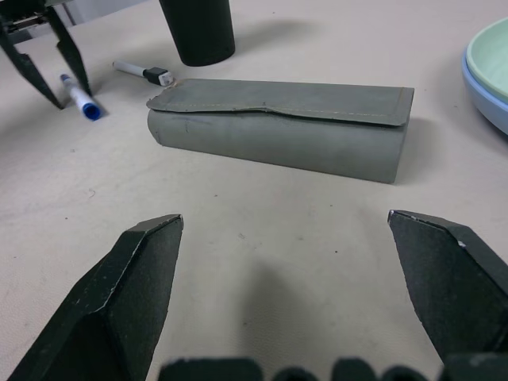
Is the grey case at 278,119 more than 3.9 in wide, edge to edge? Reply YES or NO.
NO.

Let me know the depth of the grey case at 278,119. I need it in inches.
Around 6.3 in.

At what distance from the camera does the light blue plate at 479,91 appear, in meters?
Around 0.146 m.

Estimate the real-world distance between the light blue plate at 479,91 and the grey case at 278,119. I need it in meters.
Around 0.096 m.

